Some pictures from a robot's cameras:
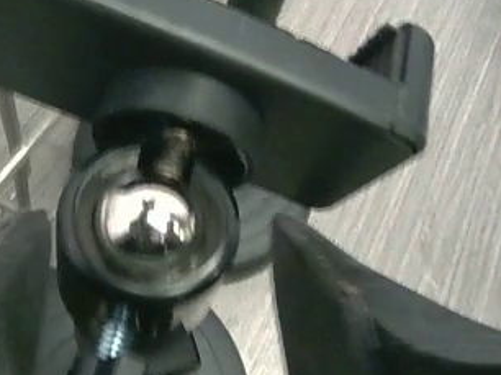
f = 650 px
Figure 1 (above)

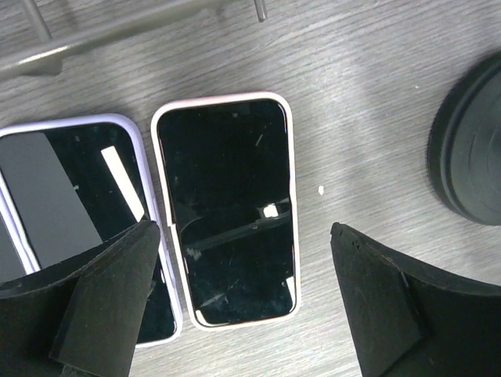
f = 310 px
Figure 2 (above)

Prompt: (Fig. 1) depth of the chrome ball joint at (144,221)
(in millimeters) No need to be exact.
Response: 91

